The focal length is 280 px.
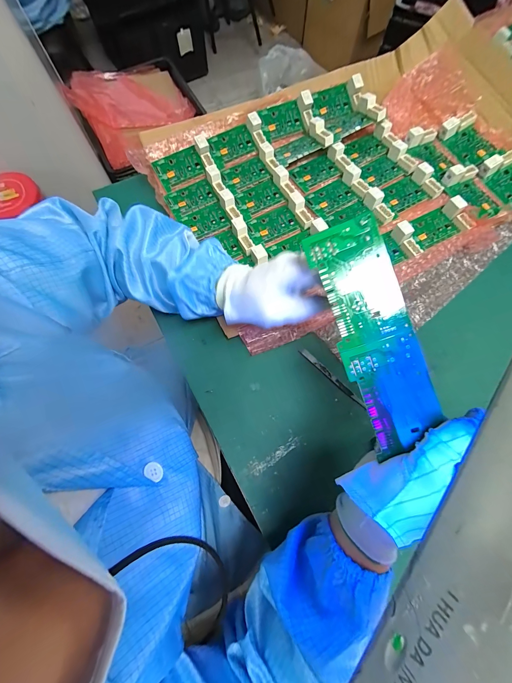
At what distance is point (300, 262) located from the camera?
25.5 cm

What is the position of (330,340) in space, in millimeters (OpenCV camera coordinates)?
(103, -1, 383)

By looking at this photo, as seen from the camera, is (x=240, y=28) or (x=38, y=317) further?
(x=240, y=28)

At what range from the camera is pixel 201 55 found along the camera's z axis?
1719 millimetres

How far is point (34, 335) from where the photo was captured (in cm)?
22.1

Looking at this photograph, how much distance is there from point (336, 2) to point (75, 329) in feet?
7.408

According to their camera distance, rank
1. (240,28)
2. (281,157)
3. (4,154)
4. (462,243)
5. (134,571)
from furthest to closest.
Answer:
(240,28), (4,154), (281,157), (462,243), (134,571)

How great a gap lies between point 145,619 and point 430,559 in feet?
0.671

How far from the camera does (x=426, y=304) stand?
1.320ft

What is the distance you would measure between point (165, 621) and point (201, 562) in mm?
259

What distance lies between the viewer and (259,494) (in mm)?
330

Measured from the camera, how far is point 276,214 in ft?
1.425

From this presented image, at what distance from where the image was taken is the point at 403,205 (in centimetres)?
43.7

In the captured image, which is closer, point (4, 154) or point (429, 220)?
point (429, 220)

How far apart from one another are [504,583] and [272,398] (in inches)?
10.70

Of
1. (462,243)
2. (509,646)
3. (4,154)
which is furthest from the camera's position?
(4,154)

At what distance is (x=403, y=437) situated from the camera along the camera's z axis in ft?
0.742

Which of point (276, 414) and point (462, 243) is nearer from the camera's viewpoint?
point (276, 414)

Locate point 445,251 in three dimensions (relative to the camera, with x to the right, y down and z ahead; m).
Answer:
(0.262, -0.125, 0.383)

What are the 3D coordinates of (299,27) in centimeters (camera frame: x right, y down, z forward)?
(26.2, -190.5, 167.5)

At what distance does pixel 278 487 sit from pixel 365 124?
1.923ft

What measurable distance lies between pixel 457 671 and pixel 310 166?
561mm

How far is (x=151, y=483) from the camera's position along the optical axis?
0.871ft
